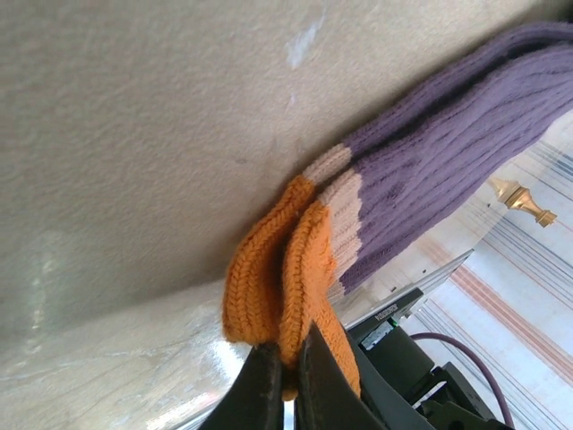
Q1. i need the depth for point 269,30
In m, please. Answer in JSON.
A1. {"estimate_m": 0.053}

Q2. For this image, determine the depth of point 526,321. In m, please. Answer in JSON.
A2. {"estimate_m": 0.535}

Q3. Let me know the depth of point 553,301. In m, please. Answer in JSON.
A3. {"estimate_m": 0.508}

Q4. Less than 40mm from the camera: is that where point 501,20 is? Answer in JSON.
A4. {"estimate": false}

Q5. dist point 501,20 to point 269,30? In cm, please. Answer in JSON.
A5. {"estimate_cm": 8.0}

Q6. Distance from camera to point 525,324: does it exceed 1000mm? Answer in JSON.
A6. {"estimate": false}

